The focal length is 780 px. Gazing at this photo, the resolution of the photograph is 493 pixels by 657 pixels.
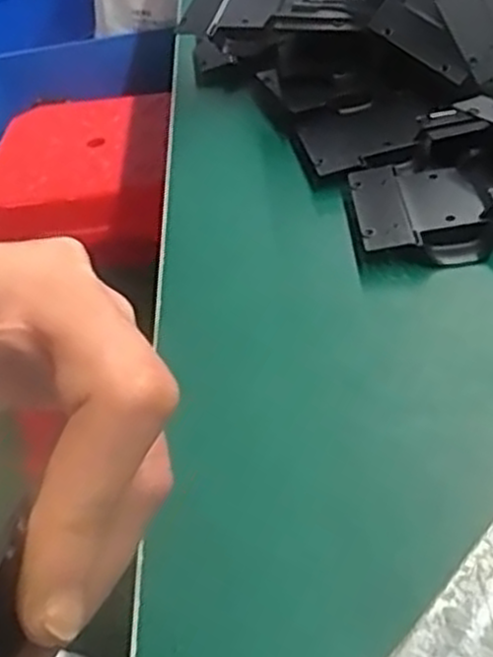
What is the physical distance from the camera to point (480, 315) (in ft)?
1.13

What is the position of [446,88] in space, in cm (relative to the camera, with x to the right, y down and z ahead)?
(11.8, -14.2, 43.8)

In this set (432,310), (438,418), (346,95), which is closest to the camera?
(438,418)

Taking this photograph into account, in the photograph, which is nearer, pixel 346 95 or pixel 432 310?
pixel 432 310

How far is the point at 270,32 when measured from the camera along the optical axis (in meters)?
0.48

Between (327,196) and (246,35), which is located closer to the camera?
(327,196)

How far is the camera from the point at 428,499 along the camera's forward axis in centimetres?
27.7

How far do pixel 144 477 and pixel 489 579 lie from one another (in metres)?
0.12

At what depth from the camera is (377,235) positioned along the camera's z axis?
369mm

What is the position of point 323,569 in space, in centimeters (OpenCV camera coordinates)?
(2.7, 7.9, 27.2)

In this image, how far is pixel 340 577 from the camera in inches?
10.60

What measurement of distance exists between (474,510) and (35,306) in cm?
16.6

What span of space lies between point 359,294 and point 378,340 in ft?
0.11

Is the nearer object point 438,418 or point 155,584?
point 155,584

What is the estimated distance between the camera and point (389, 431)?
30.4cm

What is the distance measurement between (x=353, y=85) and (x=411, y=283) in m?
0.18

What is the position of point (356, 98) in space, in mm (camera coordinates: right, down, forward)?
(70, -147, 479)

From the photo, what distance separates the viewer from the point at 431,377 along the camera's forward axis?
322 mm

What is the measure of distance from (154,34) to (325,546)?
6.584ft

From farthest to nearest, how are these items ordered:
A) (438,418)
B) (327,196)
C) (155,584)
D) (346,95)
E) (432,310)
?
(346,95) → (327,196) → (432,310) → (438,418) → (155,584)

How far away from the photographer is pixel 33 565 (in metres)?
0.17

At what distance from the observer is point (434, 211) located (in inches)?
14.79

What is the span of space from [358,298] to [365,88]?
0.18 metres
